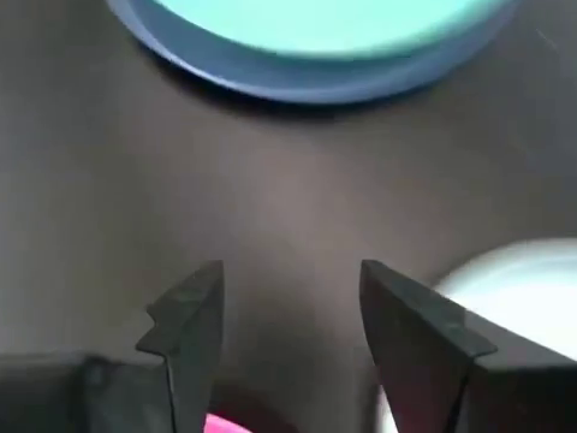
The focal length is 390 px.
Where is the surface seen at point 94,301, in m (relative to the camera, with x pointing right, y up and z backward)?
(-0.105, -0.046, -0.203)

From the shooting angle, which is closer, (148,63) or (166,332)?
(166,332)

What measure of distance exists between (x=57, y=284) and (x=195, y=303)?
0.170m

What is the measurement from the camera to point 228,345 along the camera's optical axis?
0.200m

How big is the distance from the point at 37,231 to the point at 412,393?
21.4cm

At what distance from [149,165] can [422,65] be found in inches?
6.53

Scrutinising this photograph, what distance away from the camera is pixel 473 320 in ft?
0.240

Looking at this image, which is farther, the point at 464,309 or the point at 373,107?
the point at 373,107

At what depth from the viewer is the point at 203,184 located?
221mm

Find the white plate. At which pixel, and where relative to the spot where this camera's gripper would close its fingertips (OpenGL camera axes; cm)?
(529,300), offset (11.9, -2.4, -9.5)

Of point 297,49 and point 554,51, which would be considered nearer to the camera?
point 297,49

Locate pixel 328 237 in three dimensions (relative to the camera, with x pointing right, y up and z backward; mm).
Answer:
(21, -11, -216)

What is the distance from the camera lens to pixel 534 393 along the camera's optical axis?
2.03 inches

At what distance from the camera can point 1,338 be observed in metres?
0.196

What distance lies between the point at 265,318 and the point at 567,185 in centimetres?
18.2

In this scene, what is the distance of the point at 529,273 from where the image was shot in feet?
0.665

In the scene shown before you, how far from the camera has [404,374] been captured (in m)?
0.084

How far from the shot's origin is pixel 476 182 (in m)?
0.227
